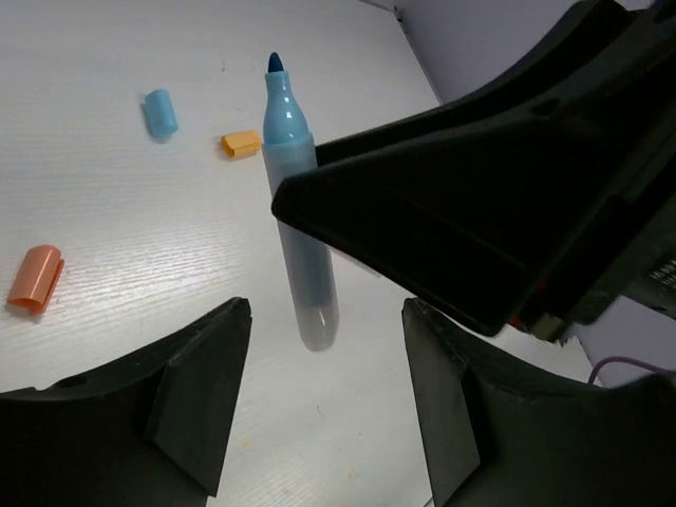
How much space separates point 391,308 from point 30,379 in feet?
1.107

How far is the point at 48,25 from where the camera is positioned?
1.142 feet

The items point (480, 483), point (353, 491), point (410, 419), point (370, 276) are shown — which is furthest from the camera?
point (370, 276)

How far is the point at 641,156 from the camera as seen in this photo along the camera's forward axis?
97 mm

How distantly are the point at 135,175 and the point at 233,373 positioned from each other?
0.921 ft

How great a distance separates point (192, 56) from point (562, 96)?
0.435 meters

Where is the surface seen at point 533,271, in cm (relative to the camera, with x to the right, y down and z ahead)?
(5.3, 0.3, 11.3)

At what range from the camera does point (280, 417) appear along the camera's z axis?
1.132 feet

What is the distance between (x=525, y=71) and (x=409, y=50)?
2.432 feet

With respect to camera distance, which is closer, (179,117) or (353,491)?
(353,491)

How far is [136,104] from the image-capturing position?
373 mm

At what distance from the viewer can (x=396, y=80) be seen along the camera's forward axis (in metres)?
0.705

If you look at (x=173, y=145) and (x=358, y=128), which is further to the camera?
(x=358, y=128)

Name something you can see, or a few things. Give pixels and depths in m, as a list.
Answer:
- loose blue cap (160,111): 0.370 m

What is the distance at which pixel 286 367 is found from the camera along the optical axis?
0.366 meters

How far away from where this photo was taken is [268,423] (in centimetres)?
33.7

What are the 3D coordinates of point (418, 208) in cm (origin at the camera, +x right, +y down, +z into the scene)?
(2.1, -1.4, 11.4)

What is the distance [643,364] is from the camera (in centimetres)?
65.3
